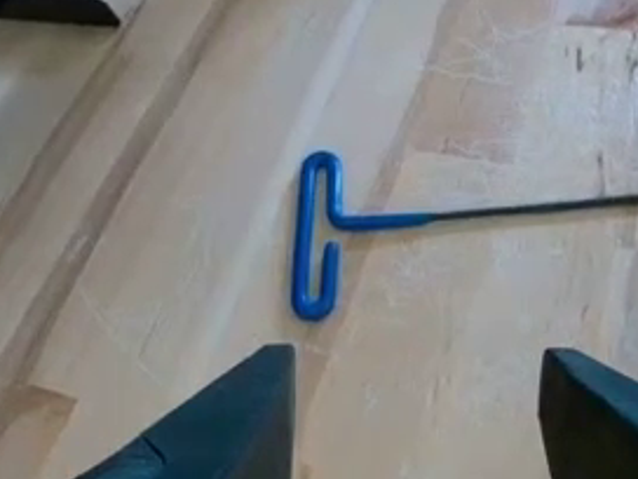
**Question:** How much deeper does the spot at pixel (256, 198) sit in the image than the spot at pixel (261, 388)? Round it.
**Answer:** Close to 9 in.

**Question:** Need depth of the blue T-key at (385, 221) from the camera. Round it.
**Answer:** It's 12 in away.

**Question:** Which would the camera see as farther away: the spot at pixel (603, 419) or the spot at pixel (451, 45)?
**Answer:** That's the spot at pixel (451, 45).

**Question:** Let me know the depth of the spot at pixel (632, 259). Round it.
**Answer:** Close to 11 in.

**Question:** For this image, determine the depth of the spot at pixel (294, 243). Round it.
**Answer:** Depth: 12 in.

**Question:** How far back from the lens is the spot at pixel (270, 189)? Round it.
**Answer:** Looks like 13 in.

